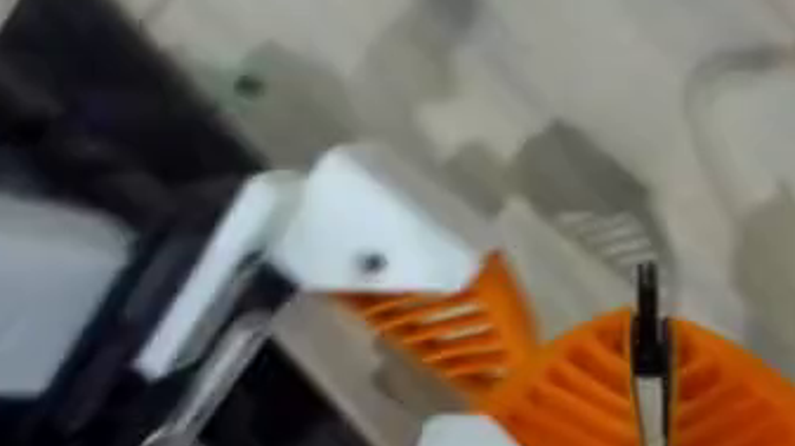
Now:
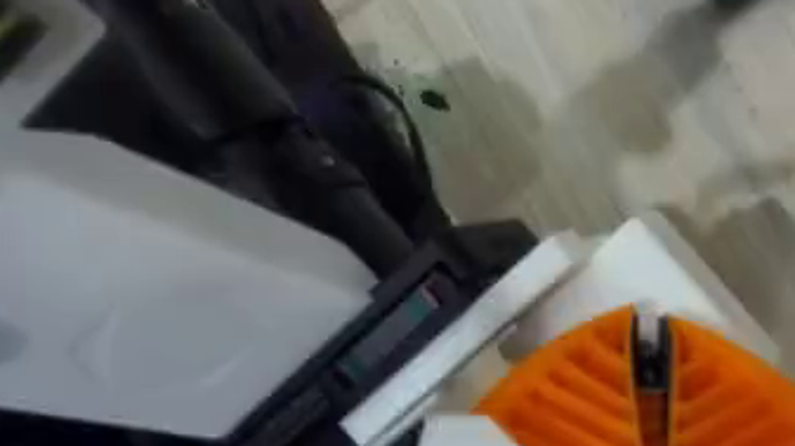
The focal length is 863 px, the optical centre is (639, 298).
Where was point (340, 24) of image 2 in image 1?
[146, 31]
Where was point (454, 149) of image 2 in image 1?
[276, 125]
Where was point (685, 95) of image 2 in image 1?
[461, 42]
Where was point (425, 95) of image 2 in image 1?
[240, 81]
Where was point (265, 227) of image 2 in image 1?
[13, 218]
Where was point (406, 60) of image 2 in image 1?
[214, 53]
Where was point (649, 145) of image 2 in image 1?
[442, 91]
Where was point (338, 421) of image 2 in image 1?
[129, 369]
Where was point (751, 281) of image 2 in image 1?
[555, 200]
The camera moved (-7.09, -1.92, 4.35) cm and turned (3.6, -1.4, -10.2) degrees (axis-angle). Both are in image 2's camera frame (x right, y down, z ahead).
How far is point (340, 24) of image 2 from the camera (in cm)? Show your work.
In image 1: (146, 31)
Lens distortion: small
With the camera's turn undone = (146, 31) rotated by (-3.6, 1.4, 10.2) degrees = (231, 14)
Disparity in x = 231 - 340 = -109 px
Pixels from centre = 231 - 639 = -408 px
Depth = (focal length * move right - pixels from centre * move ahead) / disparity = (863 * (-7.09) - (-408) * 4.35) / (-109) = (-6118.67 - (-1774.8)) / (-109) = -4343.87 / (-109) = 39.9 cm
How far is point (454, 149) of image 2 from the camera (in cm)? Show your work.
In image 1: (276, 125)
Lens distortion: small
With the camera's turn undone = (276, 125) rotated by (-3.6, 1.4, 10.2) degrees = (336, 124)
Disparity in x = 336 - 454 = -118 px
Pixels from centre = 336 - 639 = -303 px
Depth = (focal length * move right - pixels from centre * move ahead) / disparity = (863 * (-7.09) - (-303) * 4.35) / (-118) = (-6118.67 - (-1318.05)) / (-118) = -4800.62 / (-118) = 40.7 cm
